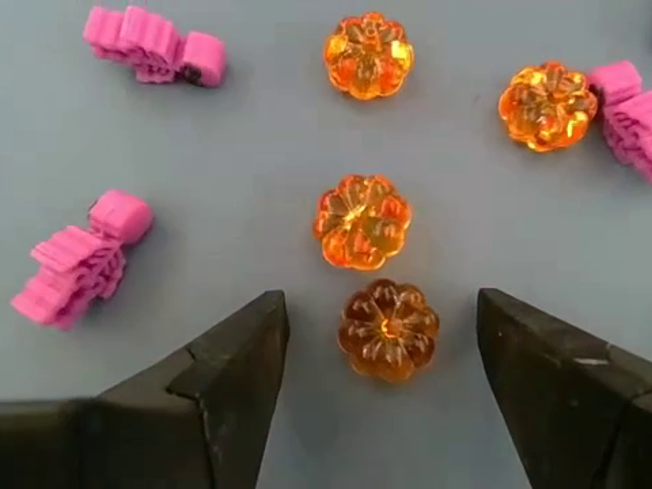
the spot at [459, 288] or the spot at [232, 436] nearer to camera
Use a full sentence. Between the spot at [459, 288] and the spot at [232, 436], the lens is nearest to the spot at [232, 436].
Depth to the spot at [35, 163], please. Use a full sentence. The spot at [35, 163] has a depth from the camera of 11.7 cm.
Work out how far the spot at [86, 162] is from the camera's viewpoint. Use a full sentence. From the viewpoint of this photo, the spot at [86, 162] is 11.6 cm away.
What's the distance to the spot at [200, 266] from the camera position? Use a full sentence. The distance from the camera to the spot at [200, 266] comes out to 11.0 cm.
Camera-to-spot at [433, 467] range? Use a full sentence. The spot at [433, 467] lies at roughly 9.8 cm from the camera.
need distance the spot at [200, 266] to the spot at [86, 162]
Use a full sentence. The distance separating the spot at [200, 266] and the spot at [86, 162] is roughly 4.2 cm.
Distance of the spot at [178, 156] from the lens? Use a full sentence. Along the camera's viewing axis, the spot at [178, 156] is 11.6 cm out.
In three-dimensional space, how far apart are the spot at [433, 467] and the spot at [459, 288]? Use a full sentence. From the spot at [433, 467] to the spot at [459, 288] it is 4.1 cm.
